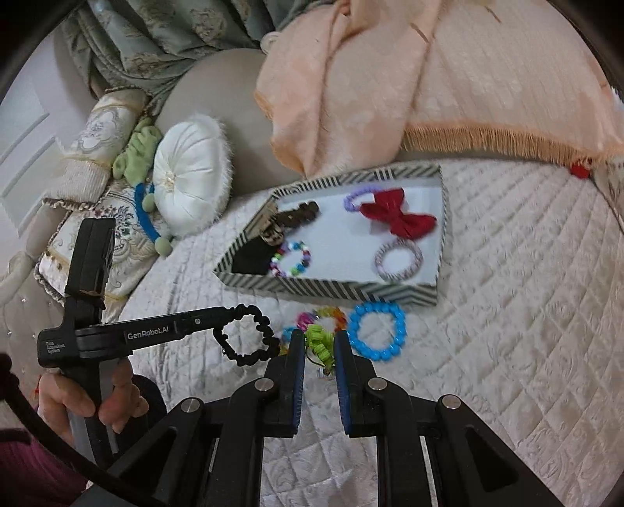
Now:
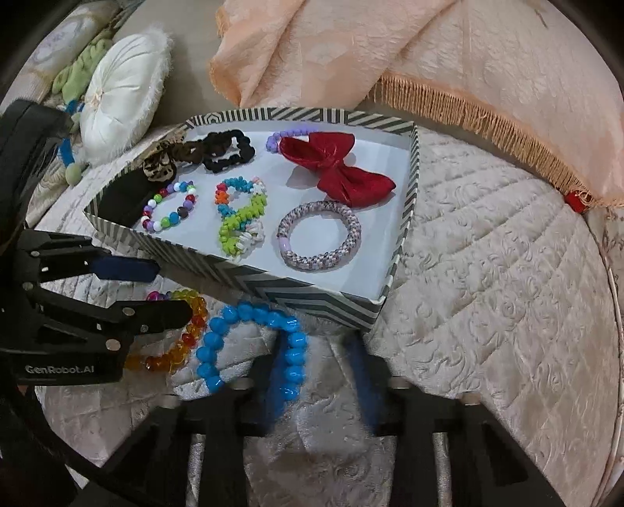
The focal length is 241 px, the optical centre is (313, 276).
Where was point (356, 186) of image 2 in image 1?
[412, 226]
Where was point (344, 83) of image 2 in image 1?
[381, 142]
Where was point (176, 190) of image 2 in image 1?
[291, 249]
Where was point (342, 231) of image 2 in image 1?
[411, 256]
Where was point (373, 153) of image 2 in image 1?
[418, 196]
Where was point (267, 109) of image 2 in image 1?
[336, 178]
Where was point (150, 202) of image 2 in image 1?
[273, 259]
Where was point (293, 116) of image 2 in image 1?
[356, 180]
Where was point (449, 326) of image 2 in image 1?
[481, 291]
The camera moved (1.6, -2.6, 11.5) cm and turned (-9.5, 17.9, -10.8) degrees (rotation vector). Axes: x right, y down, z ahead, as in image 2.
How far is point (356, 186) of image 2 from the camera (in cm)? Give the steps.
In image 1: (412, 226)
Lens distortion: too large to triangulate
Depth: about 16.9 cm
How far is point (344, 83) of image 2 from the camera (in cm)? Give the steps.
In image 1: (381, 142)
Lens distortion: too large to triangulate
Depth: about 25.7 cm
